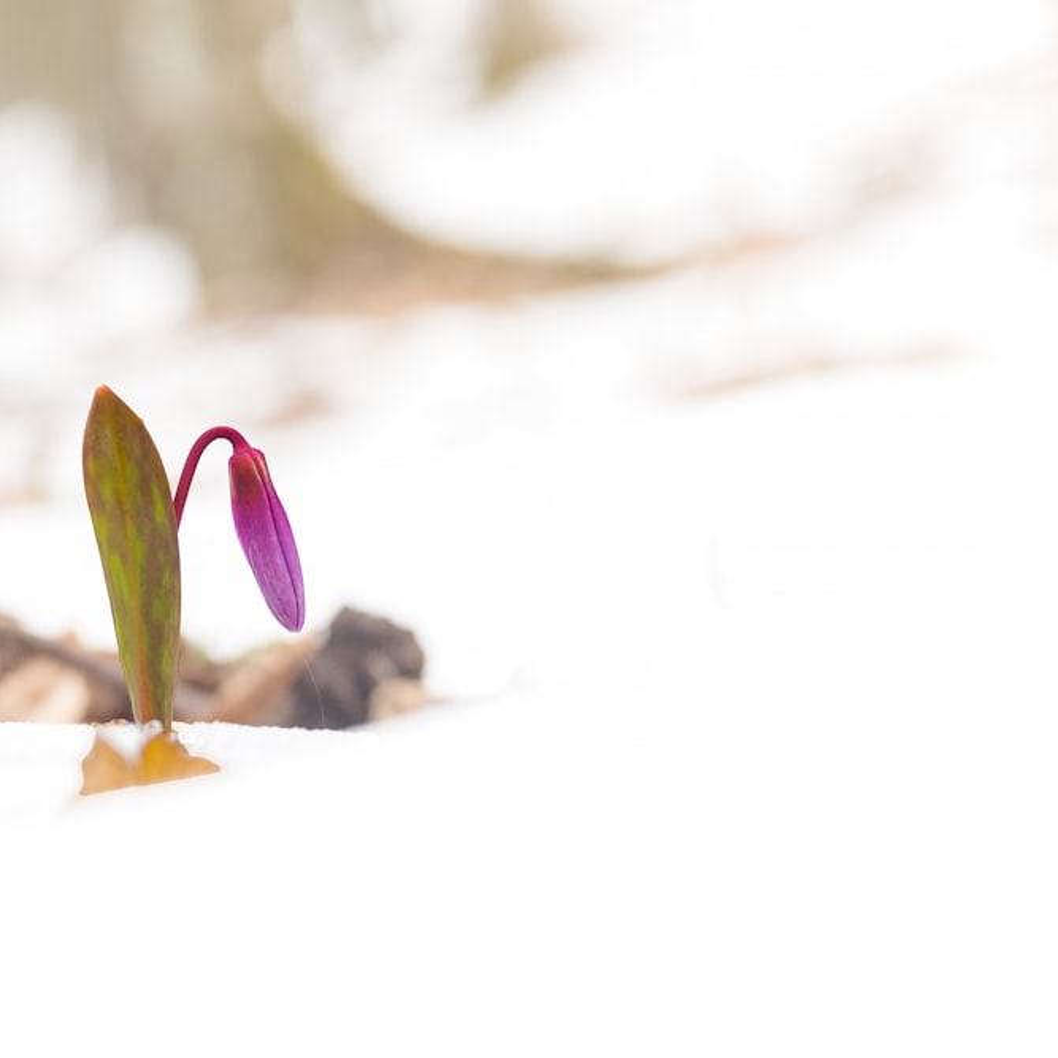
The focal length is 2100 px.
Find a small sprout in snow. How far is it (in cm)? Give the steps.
Position in the image: (154, 551)
Opposite edges: (116, 395), (183, 776)
Span in pixels = √((183 − 116)² + (776 − 395)²) = 387 px
Physical span ≈ 7.9 cm
Depth = focal length × physical span ÷ span in pixels = 2100 × 7.9 ÷ 387 = 42.9 cm
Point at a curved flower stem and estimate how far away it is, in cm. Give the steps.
Position in the image: (195, 459)
Opposite edges: (173, 519), (229, 427)
Span in pixels = √((229 − 173)² + (519 − 427)²) = 108 px
Physical span ≈ 2.2 cm
Depth = focal length × physical span ÷ span in pixels = 2100 × 2.2 ÷ 108 = 42.8 cm
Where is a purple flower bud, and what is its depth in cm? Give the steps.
Position in the image: (256, 524)
Opposite edges: (211, 429), (303, 625)
Span in pixels = √((303 − 211)² + (625 − 429)²) = 217 px
Physical span ≈ 4.6 cm
Depth = focal length × physical span ÷ span in pixels = 2100 × 4.6 ÷ 217 = 44.5 cm
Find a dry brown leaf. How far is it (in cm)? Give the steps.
Position in the image: (141, 768)
Opposite edges: (84, 770), (211, 762)
Span in pixels = √((211 − 84)² + (770 − 762)²) = 127 px
Physical span ≈ 2.5 cm
Depth = focal length × physical span ÷ span in pixels = 2100 × 2.5 ÷ 127 = 41.3 cm
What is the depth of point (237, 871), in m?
0.365
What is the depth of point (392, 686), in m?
0.508
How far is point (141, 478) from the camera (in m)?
0.423
